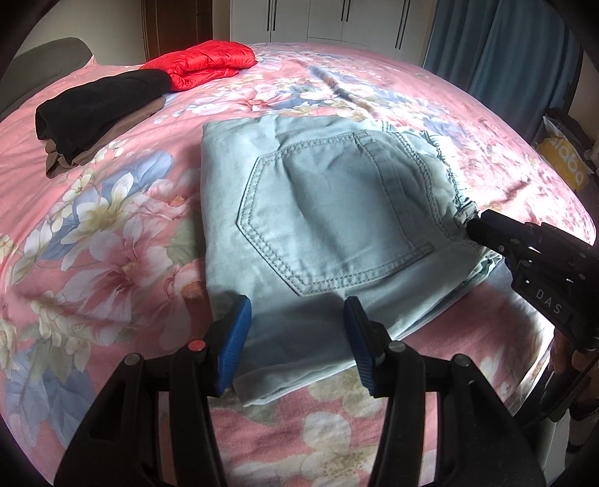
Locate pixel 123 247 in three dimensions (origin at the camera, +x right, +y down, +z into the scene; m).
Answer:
(-0.137, 0.003, 0.139)

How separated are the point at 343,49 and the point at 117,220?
1300 mm

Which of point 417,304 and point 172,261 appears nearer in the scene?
point 417,304

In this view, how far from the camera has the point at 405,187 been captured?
147mm

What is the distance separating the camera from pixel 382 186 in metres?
0.145

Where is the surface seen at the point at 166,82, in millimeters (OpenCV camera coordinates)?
(-241, -292, 282)

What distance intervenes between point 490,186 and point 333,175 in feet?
0.825

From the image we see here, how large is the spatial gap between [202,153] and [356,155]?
11.5 cm

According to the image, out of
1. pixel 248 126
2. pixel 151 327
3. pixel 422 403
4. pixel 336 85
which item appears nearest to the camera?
pixel 422 403

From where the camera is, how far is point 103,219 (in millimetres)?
157

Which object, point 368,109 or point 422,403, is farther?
point 368,109

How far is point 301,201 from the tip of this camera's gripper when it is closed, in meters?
0.061

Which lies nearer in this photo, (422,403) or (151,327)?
(422,403)

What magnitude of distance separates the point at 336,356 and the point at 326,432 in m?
0.041

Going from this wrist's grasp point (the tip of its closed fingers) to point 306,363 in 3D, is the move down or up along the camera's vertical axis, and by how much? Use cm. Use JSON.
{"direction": "down", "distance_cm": 2.1}

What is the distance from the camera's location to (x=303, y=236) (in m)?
0.131

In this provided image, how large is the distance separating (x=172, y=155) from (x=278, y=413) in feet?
0.807

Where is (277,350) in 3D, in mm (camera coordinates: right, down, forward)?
(-11, 51, 102)

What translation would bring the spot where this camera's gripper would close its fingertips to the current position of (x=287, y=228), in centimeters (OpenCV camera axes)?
(-0.7, -4.4, 0.1)

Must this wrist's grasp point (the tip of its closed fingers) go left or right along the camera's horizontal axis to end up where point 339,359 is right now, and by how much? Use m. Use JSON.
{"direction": "right", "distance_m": 0.019}

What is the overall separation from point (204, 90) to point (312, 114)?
0.231 m

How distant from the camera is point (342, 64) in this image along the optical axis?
50.6 centimetres

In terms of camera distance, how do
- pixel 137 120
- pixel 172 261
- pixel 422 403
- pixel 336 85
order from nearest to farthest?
pixel 422 403
pixel 172 261
pixel 137 120
pixel 336 85

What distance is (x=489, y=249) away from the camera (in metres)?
0.128

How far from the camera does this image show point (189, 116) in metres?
0.266

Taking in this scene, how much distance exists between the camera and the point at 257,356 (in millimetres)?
100

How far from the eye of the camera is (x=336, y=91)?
1.154 feet
